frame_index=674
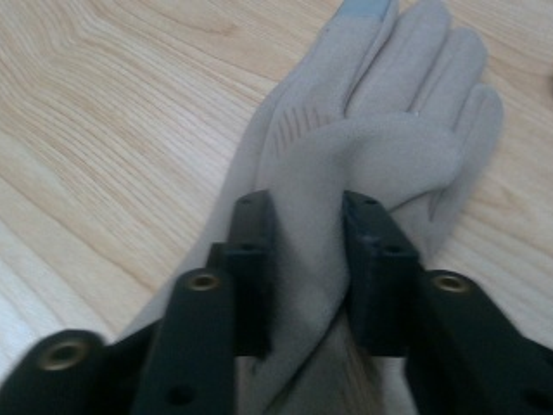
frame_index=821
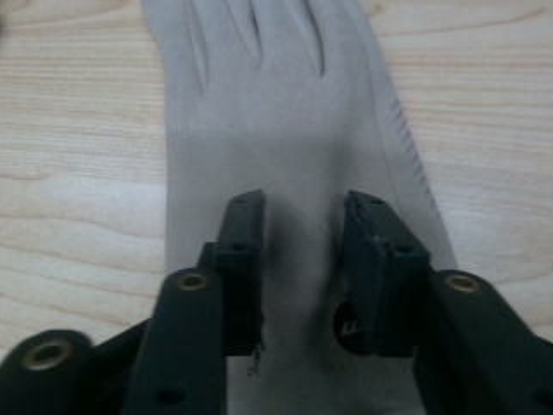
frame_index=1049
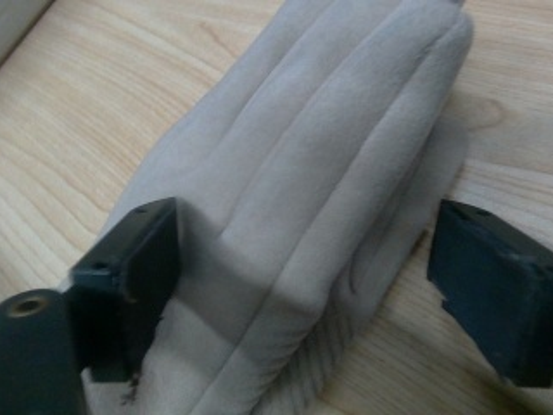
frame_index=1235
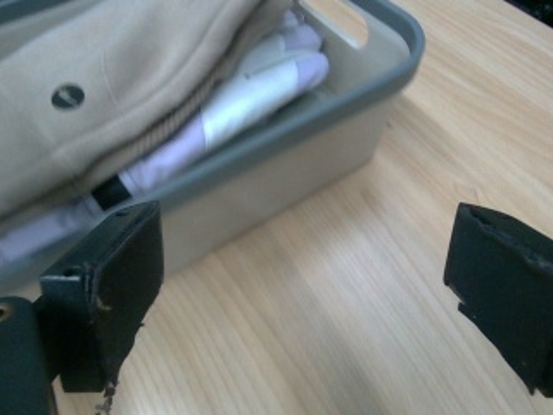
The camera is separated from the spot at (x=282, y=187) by 22 cm.
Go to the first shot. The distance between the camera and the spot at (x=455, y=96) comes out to 13 cm.
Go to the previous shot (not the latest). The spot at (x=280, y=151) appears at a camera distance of 9 cm.
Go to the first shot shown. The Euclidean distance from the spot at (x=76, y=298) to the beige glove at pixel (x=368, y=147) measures 10 cm.
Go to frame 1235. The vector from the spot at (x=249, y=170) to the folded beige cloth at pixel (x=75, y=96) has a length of 9 cm.
